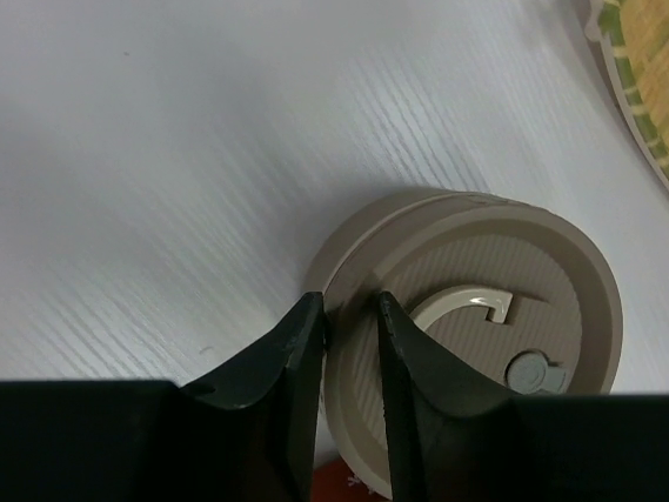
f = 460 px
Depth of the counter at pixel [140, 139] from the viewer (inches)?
~6.8 inches
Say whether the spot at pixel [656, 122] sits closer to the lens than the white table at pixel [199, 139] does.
no
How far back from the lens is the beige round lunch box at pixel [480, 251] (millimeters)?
~152 millimeters
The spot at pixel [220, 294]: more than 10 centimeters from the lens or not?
yes
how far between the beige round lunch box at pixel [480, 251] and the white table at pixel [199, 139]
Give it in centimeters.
~11.2 centimeters
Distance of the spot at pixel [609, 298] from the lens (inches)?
~6.3 inches
